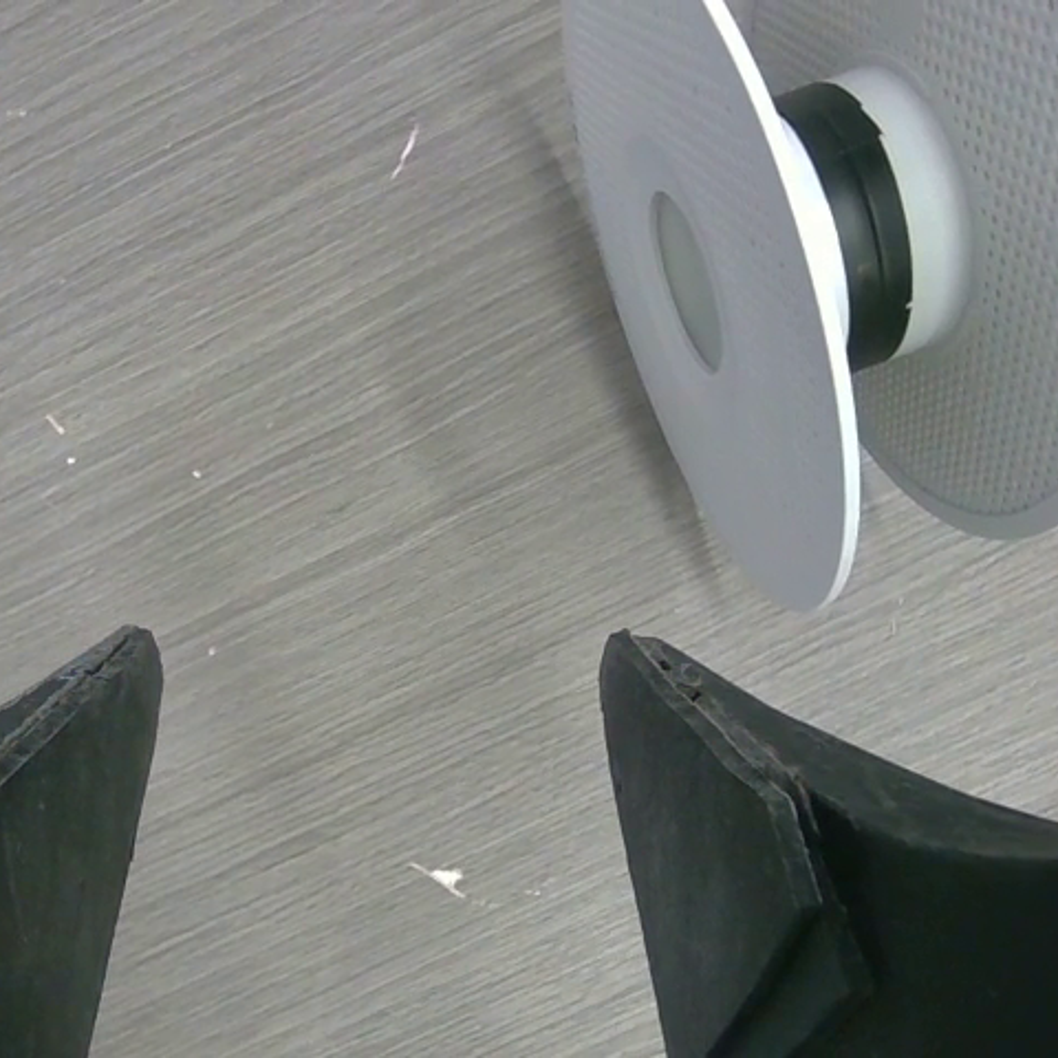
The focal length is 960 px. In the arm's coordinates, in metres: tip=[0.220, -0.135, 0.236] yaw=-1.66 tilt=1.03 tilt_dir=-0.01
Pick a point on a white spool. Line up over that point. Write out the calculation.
White spool: at (801, 287)
Where the gripper would land: (476, 666)
Gap right in the image ≈ 0.074 m
Gap up in the image ≈ 0.070 m
Image right, in the arm's axes = (cos(yaw), sin(yaw)) = (cos(-1.66), sin(-1.66)) = (-0.089, -0.996)
Image up, in the arm's axes = (-sin(yaw), cos(yaw)) = (0.996, -0.089)
Move = gap right × image right + gap up × image up = 0.074 × (-0.089, -0.996) + 0.070 × (0.996, -0.089) = (0.063, -0.080) m
Goal = tip + move = (0.220, -0.135) + (0.063, -0.080) = (0.283, -0.215) m
Distance to move = √(0.063² + (-0.080)²) = 0.102 m
Lined up before the move (within 0.02 m)? 0.102 ≥ 0.02, so no
